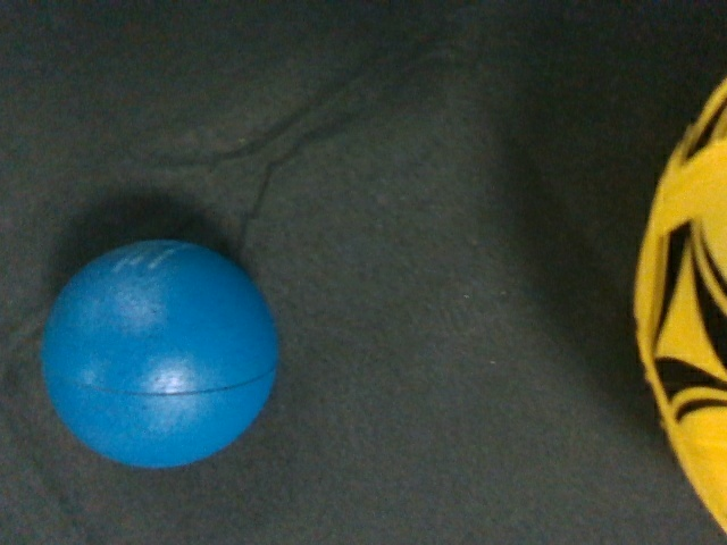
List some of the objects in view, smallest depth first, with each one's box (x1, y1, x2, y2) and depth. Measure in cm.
1. yellow black fabric object: [634, 79, 727, 531], 15.4 cm
2. blue ball: [41, 241, 278, 468], 16.4 cm

